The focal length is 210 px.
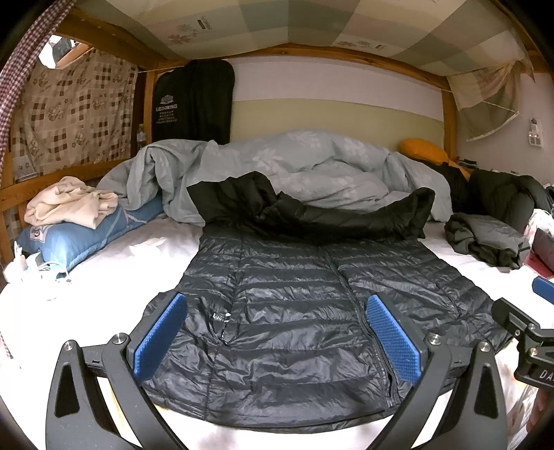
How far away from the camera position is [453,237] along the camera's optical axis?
0.446 metres

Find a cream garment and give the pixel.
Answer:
[69, 201]

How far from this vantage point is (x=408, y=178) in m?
0.753

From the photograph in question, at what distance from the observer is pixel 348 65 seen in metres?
0.927

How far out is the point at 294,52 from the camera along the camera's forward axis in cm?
89.3

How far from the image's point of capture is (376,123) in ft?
3.450

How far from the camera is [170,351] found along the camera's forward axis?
179 mm

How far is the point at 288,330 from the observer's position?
0.734 ft

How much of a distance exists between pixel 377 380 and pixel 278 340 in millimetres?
117

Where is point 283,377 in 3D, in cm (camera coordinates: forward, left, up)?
(16.9, -0.7, -14.0)

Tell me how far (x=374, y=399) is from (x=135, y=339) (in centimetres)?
19.7

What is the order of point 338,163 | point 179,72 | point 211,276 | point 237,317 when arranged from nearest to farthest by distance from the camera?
point 237,317
point 211,276
point 338,163
point 179,72

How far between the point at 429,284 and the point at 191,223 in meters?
0.649

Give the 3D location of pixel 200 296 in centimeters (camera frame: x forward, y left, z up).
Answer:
(26.4, 10.0, -8.8)

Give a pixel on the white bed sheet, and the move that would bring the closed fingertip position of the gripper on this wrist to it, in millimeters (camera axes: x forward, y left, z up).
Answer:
(114, 263), offset (245, 362, -38)

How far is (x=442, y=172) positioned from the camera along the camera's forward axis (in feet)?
2.688

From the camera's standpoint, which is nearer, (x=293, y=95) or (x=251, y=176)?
(x=251, y=176)

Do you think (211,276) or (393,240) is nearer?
(211,276)

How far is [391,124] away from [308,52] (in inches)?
25.83

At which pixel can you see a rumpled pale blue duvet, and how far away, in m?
[305,166], 0.735 m

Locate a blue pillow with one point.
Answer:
[80,239]
